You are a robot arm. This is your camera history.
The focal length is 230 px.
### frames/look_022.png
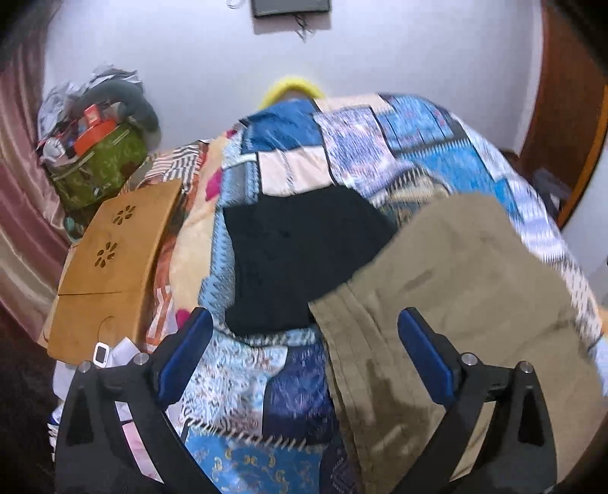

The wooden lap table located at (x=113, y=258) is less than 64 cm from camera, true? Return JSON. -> {"answer": true}
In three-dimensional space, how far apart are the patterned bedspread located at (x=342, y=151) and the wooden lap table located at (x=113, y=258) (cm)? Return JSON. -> {"answer_cm": 58.5}
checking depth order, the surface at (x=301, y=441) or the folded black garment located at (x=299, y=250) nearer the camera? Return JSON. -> {"answer": "surface at (x=301, y=441)"}
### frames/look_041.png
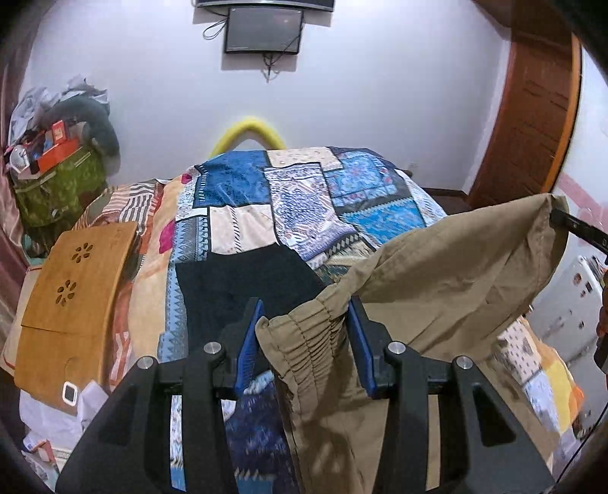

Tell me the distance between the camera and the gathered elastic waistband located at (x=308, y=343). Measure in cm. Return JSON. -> {"answer_cm": 11.0}
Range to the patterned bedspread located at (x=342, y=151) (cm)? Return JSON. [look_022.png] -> {"answer_cm": 51.8}
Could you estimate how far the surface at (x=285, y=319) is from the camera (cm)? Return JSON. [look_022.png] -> {"answer_cm": 28.0}
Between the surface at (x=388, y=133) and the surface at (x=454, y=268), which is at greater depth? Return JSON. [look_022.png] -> {"answer": "surface at (x=388, y=133)"}
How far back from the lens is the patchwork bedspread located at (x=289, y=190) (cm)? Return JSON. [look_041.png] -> {"answer_cm": 61.3}
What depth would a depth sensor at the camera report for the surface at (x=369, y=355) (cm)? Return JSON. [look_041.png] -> {"answer_cm": 7.5}
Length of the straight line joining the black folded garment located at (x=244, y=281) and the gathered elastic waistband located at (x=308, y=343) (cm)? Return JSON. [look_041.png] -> {"answer_cm": 33.2}
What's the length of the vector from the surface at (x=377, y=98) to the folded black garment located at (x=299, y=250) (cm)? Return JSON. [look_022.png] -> {"answer_cm": 55.6}
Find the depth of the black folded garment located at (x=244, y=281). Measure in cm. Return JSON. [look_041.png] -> {"answer_cm": 42.1}
